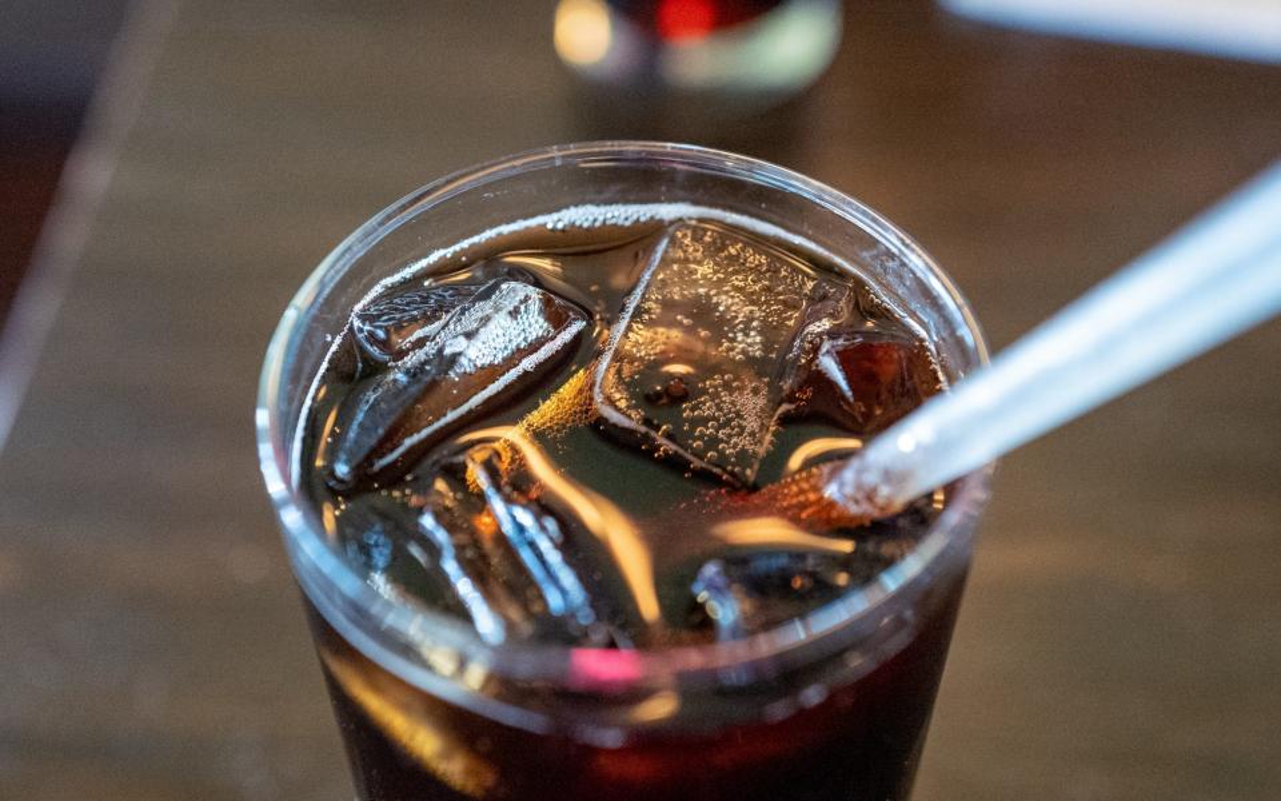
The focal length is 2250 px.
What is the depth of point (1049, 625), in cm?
31.9
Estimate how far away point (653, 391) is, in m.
0.251
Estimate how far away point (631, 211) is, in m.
0.279
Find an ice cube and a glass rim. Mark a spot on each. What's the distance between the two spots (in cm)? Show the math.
Ice cube: at (713, 346), depth ~ 25.7 cm
Glass rim: at (570, 658), depth ~ 20.8 cm
Gap across the image ~ 3.4 cm
Depth gap = 25.7 - 20.8 = 4.9 cm
Total distance = sqrt(gap across the image**2 + depth gap**2) = sqrt(3.4**2 + 4.9**2) = 6.0 cm
